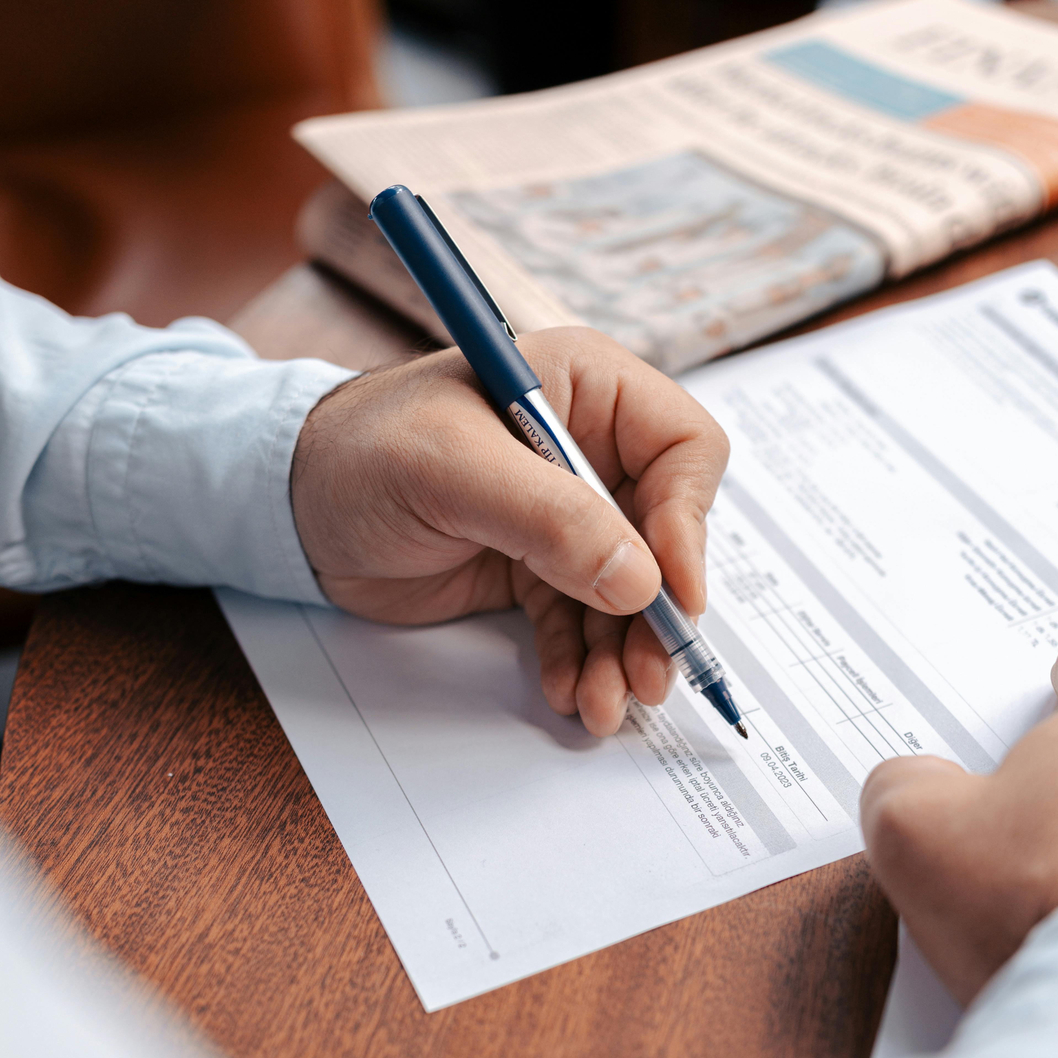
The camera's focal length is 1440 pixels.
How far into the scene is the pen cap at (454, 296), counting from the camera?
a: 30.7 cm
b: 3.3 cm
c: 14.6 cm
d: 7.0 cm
a

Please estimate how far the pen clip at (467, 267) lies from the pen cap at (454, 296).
1.0 cm

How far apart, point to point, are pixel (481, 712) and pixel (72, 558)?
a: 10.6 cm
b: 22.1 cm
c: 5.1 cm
a

